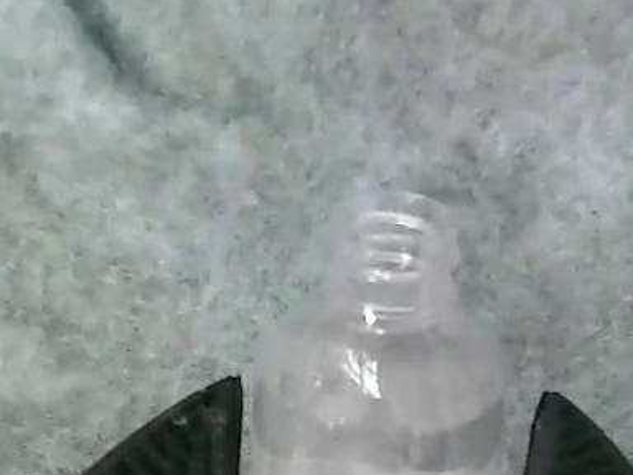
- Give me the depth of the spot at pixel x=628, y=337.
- Maybe 5.4 in.
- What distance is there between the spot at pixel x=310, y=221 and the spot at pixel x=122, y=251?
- approx 1.4 in
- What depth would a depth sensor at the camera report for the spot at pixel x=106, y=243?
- Depth: 5.5 in.
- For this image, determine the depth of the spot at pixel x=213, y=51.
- 4.8 in from the camera.
